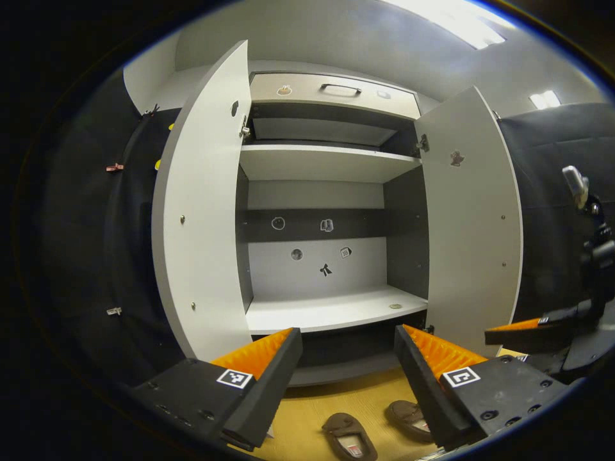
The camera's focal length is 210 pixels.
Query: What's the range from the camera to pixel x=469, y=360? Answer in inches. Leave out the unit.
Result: 2.4
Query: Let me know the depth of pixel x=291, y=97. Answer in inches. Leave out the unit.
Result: 17.5
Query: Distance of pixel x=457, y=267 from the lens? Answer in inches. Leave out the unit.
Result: 13.7
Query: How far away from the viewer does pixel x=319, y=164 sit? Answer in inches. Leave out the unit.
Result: 22.3
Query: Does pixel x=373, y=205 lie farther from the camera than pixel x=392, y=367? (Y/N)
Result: Y.
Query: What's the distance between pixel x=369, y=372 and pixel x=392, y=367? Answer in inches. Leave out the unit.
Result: 2.5
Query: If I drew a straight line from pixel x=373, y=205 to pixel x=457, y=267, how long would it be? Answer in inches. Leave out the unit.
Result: 17.5
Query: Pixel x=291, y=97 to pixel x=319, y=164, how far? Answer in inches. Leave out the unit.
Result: 9.6
